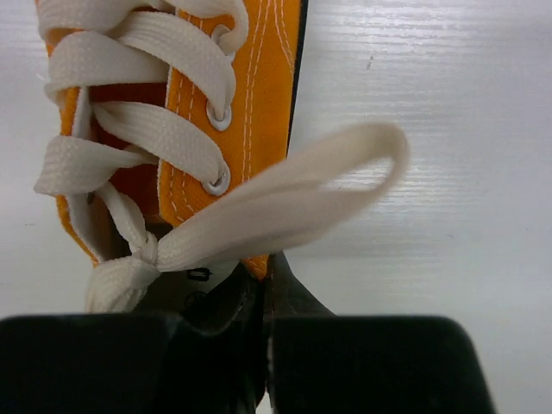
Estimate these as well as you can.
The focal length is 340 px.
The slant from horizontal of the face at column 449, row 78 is 0 deg.
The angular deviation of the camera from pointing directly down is 23 deg.
